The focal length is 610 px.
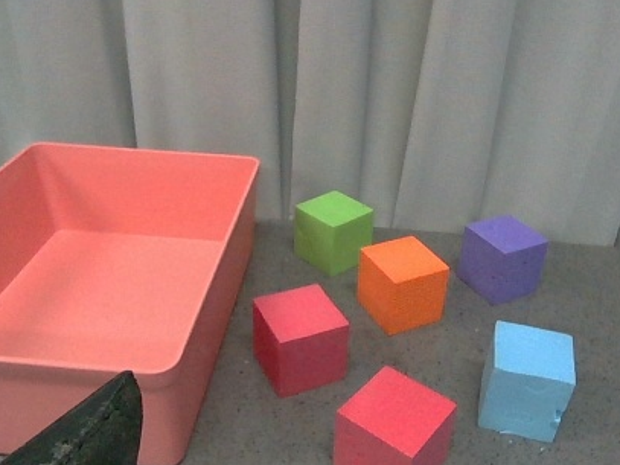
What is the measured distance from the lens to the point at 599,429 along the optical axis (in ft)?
1.50

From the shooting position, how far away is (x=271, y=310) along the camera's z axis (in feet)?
1.59

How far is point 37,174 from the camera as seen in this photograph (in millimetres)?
657

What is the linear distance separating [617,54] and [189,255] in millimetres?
480

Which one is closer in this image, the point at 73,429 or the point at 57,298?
the point at 73,429

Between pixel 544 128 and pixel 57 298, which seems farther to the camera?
pixel 544 128

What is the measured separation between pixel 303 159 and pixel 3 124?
363 millimetres

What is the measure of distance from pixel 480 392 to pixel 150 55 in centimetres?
47.6

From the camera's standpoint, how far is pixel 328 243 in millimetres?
623

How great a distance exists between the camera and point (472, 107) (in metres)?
0.64

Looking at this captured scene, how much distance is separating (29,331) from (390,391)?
0.33 metres

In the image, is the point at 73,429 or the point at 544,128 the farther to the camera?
the point at 544,128

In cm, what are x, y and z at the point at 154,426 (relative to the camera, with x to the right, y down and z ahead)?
(-10.0, 12.5, 38.6)

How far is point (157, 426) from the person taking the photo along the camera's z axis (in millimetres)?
387

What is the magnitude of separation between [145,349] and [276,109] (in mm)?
304

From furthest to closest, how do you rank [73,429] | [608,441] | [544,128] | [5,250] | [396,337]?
[544,128] > [5,250] > [396,337] > [608,441] > [73,429]

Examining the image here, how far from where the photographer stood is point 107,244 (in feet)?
2.22

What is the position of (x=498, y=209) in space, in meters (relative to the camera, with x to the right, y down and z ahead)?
(0.223, -0.027, 0.715)

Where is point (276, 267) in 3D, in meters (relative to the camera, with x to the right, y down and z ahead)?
(-0.035, 0.038, 0.651)

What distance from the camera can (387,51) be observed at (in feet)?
2.13

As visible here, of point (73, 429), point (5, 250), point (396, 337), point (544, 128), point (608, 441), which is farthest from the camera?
point (544, 128)

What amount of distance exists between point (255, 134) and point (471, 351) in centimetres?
33.6

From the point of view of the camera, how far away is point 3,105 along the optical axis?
2.410 feet
